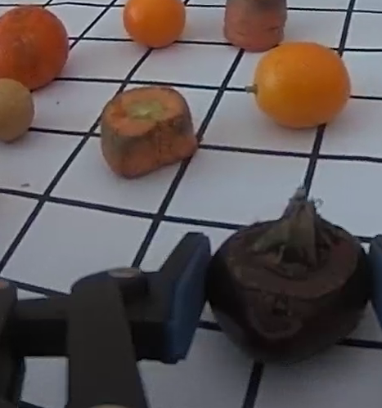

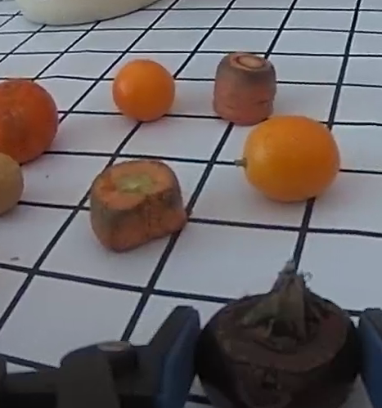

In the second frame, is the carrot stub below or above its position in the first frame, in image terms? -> below
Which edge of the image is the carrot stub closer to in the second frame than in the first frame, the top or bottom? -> bottom
